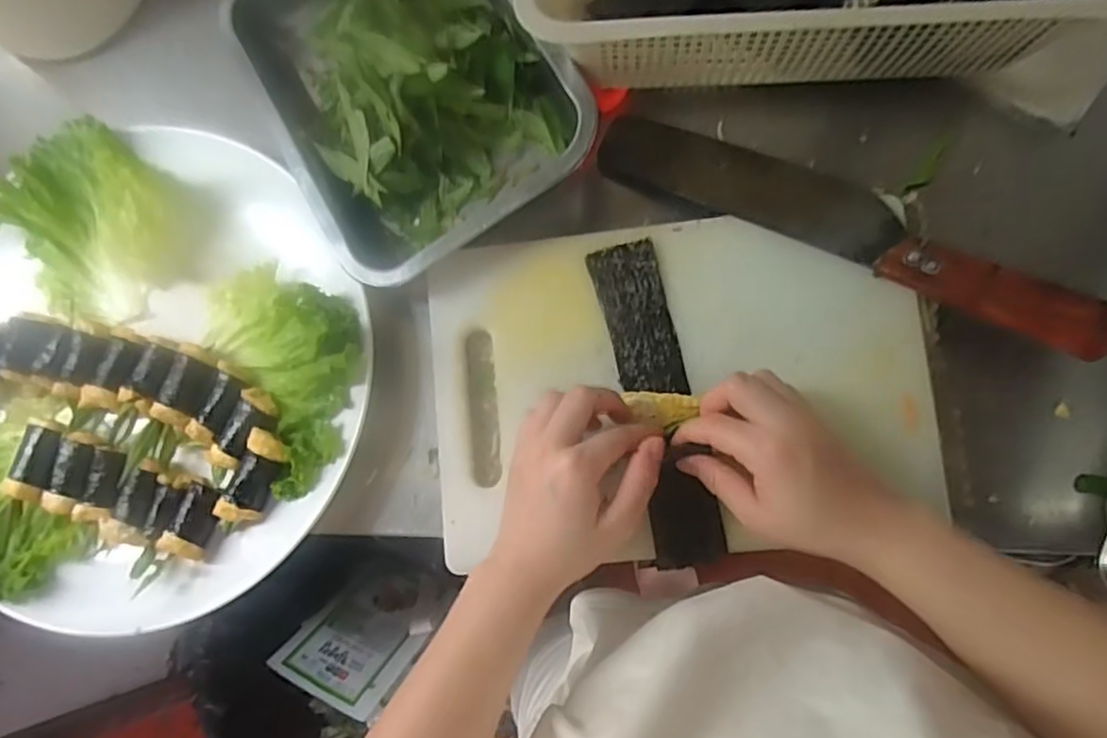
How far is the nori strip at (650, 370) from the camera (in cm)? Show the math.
Edges: (621, 243), (696, 566)
Physical size ≈ 21.2 cm
Size in the image = √((696 − 621)² + (566 − 243)²) = 332 px
Focal length ≈ 680 px
Depth = focal length × physical size ÷ size in the image = 680 × 21.2 ÷ 332 = 43.4 cm
